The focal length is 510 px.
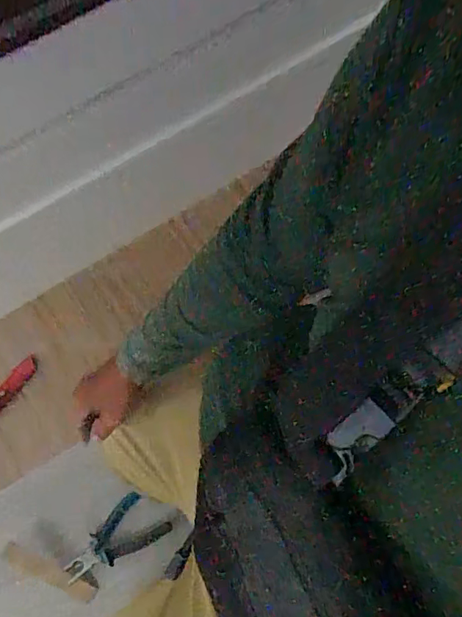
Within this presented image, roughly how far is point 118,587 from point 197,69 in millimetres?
768

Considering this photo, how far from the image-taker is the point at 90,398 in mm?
597

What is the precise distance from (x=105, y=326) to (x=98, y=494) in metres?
0.31

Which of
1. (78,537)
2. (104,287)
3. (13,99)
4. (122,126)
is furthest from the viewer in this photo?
(104,287)

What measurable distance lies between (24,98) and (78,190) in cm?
21.9

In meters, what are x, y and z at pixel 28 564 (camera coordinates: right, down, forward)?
(-0.310, 0.385, 0.699)

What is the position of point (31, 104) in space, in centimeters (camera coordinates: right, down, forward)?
(-24.3, -23.5, 67.2)

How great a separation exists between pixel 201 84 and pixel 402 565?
729mm

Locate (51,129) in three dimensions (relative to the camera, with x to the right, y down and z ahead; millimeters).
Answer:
(-242, -226, 733)

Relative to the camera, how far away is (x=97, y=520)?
753mm

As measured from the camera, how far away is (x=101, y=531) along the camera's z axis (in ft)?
2.44

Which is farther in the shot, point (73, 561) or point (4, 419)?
point (4, 419)

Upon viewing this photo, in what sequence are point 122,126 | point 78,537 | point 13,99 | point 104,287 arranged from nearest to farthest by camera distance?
point 13,99, point 78,537, point 122,126, point 104,287

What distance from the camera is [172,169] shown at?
3.090 feet

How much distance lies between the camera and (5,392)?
2.823 ft

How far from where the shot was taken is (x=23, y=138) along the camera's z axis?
717mm

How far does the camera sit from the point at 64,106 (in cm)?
71.1

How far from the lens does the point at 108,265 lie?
979 millimetres

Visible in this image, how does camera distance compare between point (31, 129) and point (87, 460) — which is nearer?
point (31, 129)

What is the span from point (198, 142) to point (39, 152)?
0.929 feet

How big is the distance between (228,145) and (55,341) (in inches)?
17.96

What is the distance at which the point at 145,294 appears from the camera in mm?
987
